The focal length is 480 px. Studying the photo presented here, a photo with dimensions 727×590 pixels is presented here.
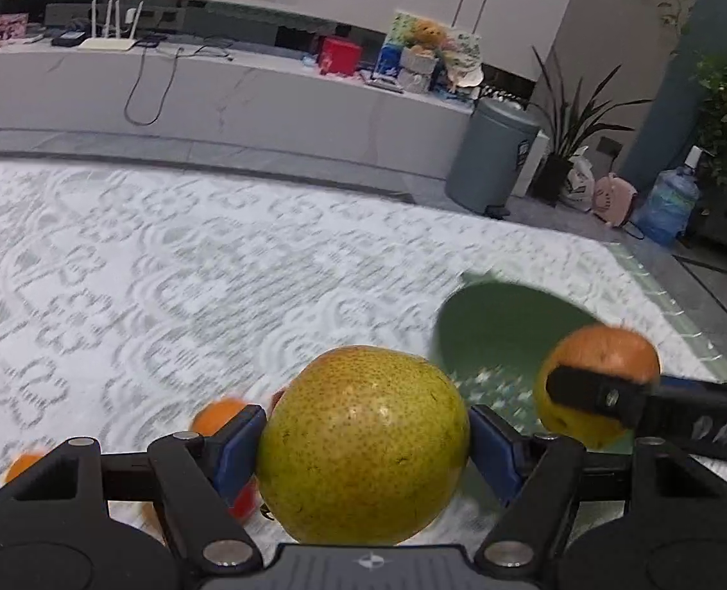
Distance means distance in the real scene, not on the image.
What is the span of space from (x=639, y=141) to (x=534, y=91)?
785mm

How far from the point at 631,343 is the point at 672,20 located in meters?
2.634

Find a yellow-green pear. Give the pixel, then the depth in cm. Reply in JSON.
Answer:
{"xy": [362, 446], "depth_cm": 11.2}

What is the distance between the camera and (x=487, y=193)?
1.740 meters

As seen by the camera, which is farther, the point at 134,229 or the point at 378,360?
the point at 134,229

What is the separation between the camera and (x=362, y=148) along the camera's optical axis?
1.780m

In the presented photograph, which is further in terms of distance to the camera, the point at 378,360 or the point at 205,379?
the point at 205,379

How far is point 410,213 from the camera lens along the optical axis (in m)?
0.615

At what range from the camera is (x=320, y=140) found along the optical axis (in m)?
1.721

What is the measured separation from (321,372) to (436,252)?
1.424 ft

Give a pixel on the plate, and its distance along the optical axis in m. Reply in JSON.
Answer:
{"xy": [496, 321], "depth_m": 0.368}

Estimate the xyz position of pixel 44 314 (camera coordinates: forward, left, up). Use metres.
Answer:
(0.311, 0.247, -0.014)

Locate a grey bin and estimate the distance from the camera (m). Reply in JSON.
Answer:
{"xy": [493, 154], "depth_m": 1.650}

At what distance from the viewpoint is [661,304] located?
0.636 m

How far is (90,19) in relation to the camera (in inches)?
54.74

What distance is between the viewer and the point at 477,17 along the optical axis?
175.1 cm

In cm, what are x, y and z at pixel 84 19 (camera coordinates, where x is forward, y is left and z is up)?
(138.8, 107.8, 106.3)

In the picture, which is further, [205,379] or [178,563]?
[205,379]

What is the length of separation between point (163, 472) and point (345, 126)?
69.02 inches

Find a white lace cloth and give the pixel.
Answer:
(144, 289)

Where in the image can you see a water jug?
(670, 206)

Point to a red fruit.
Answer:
[246,504]

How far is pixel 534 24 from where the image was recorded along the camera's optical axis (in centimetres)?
179.6
